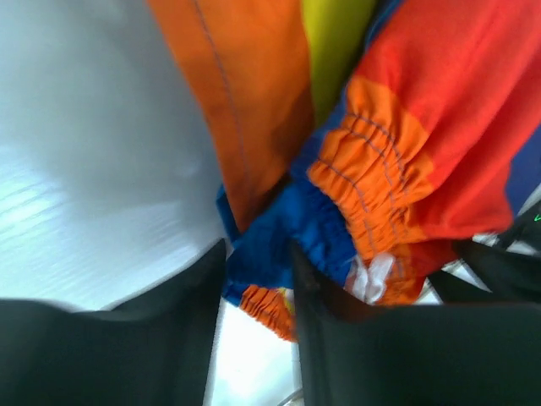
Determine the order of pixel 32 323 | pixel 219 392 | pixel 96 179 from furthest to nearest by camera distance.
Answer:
pixel 219 392, pixel 96 179, pixel 32 323

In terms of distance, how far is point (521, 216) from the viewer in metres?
0.567

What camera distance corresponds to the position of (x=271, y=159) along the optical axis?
0.148m

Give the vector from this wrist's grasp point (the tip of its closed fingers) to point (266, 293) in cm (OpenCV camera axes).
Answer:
(0.4, 2.4, 0.6)

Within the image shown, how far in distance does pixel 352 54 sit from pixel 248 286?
111mm

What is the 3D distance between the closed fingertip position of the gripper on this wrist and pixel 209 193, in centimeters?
3.7

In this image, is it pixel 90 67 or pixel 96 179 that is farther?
pixel 96 179

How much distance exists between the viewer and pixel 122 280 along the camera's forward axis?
0.544ft

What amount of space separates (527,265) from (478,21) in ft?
0.510

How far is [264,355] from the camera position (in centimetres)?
31.0

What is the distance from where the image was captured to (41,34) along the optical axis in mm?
97

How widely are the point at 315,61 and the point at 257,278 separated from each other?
0.303ft

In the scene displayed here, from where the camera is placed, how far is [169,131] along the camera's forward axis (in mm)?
136

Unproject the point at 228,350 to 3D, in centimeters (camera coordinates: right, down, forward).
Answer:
(-3.4, 11.6, 26.7)

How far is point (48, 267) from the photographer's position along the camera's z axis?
0.458ft

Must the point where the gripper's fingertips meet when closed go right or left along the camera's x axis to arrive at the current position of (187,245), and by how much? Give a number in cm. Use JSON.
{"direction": "left", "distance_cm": 3.8}

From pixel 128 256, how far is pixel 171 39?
0.332ft

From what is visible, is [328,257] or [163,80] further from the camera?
[328,257]

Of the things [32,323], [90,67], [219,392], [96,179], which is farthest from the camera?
[219,392]

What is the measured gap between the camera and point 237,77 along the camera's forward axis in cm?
11.9

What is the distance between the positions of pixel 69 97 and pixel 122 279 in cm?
9.2

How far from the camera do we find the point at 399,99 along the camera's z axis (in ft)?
0.400

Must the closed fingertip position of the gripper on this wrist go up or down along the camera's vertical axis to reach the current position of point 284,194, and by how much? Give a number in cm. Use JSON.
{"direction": "up", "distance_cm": 2.1}

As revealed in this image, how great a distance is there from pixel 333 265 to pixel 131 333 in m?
0.110

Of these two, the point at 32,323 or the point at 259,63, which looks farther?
the point at 259,63

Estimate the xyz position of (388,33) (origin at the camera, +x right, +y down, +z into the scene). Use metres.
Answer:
(0.043, -0.063, 0.121)

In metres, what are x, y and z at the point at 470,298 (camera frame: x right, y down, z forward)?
(0.124, 0.057, 0.204)
